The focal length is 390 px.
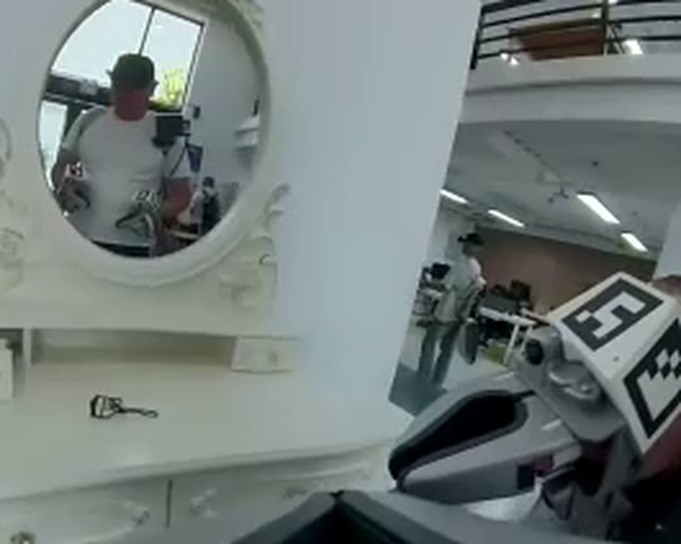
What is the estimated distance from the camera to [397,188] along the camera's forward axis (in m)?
1.327

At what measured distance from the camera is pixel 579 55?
3.732 meters

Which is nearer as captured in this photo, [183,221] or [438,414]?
[438,414]

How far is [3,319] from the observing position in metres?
0.541

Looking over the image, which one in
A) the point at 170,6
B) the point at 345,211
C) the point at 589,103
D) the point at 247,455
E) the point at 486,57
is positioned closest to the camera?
the point at 247,455

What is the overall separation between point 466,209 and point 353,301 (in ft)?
15.585

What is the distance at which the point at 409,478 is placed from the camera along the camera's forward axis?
207 millimetres

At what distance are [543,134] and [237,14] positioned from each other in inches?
166.16

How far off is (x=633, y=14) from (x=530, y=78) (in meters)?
1.350

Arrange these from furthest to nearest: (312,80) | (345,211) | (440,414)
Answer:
(345,211) > (312,80) > (440,414)

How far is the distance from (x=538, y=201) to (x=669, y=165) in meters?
2.166

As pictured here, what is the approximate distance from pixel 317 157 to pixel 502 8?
4.669 metres

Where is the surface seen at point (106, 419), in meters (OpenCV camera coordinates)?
(-0.369, 0.228, 0.523)

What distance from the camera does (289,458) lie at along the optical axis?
587 millimetres

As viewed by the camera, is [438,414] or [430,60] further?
[430,60]

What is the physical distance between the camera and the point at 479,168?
5.431 meters

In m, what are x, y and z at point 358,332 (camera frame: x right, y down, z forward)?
(0.064, 0.211, 1.344)

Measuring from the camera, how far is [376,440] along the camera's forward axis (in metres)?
0.702

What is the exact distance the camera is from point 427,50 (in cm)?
128.2

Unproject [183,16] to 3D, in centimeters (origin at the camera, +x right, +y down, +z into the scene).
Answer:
(-35.5, -60.5, 79.2)

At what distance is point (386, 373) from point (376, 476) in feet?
2.578

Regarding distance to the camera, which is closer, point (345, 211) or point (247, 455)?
point (247, 455)

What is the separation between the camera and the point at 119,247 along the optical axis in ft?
2.573
